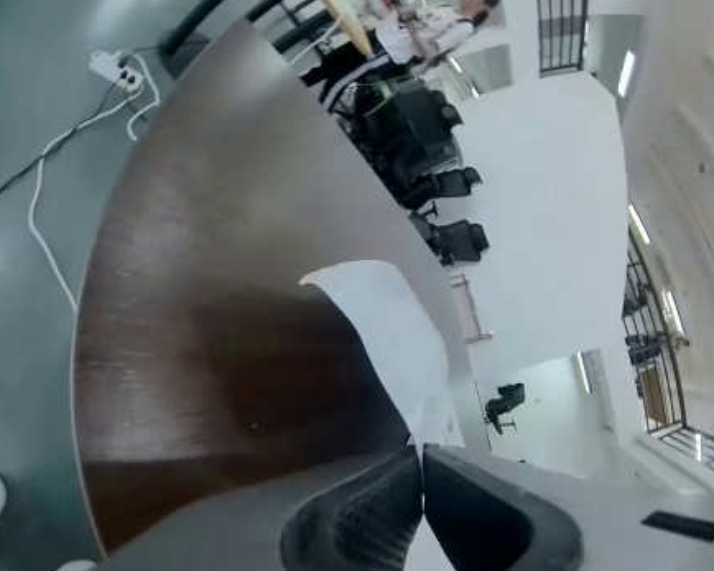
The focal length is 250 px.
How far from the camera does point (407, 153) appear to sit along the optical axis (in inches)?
92.18

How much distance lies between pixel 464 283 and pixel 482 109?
2764 millimetres

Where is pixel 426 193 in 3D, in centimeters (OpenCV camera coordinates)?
(64.3, -91.0, 231.5)

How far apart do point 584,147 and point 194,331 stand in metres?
4.024

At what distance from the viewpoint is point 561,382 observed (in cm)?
358.3

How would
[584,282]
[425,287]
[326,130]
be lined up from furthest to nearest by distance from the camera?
[584,282] → [425,287] → [326,130]

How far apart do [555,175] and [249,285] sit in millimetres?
3538

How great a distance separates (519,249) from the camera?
2391 millimetres

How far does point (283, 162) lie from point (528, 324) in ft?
8.966

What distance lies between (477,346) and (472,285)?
0.689 metres

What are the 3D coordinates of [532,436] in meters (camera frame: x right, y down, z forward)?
(3.440, 3.022, 3.577)

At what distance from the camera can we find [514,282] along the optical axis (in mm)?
2341

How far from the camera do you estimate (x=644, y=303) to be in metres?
2.563

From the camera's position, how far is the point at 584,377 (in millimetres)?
3169

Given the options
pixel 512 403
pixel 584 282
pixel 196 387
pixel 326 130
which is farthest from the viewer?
pixel 512 403

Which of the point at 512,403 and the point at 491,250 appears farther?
the point at 512,403

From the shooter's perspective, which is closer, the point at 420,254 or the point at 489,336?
the point at 420,254

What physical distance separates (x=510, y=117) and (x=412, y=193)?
220.6cm

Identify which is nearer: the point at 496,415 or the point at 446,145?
the point at 446,145

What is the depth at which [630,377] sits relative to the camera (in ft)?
7.121

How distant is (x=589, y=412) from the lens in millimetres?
3095

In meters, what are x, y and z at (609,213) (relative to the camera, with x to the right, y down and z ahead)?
(2.771, -0.983, 1.924)

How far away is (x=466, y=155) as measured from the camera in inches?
117.69
